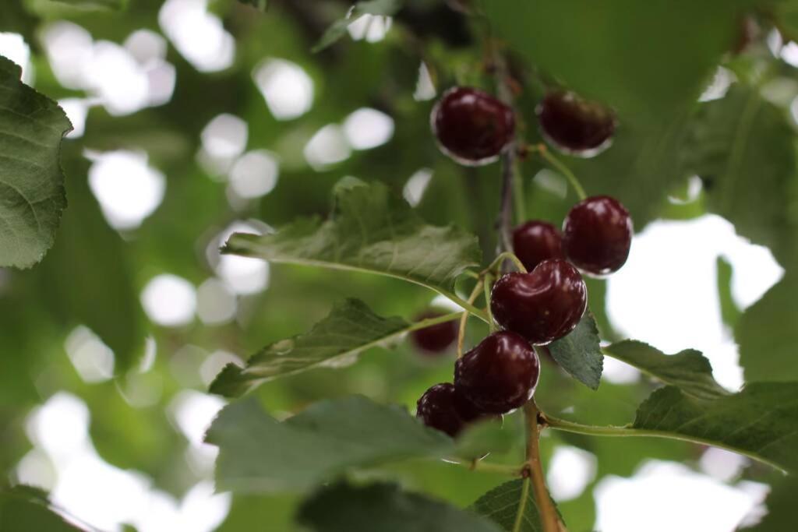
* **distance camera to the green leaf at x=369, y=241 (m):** 0.303
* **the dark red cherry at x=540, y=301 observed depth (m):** 0.300
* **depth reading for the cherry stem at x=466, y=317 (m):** 0.326
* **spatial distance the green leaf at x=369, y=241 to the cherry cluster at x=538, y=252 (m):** 0.082
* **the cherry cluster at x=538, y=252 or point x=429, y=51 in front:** cherry cluster at x=538, y=252
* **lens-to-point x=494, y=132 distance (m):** 0.395
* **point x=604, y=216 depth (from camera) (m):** 0.360
